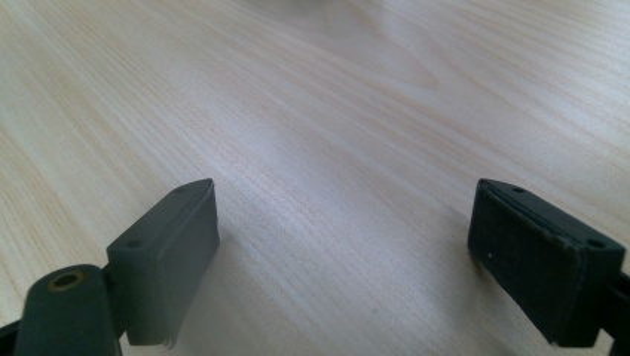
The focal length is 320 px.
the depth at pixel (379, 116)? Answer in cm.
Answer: Looks like 13 cm.
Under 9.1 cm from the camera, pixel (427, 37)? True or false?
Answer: false
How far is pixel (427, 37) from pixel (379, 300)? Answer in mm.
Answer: Approximately 120 mm.
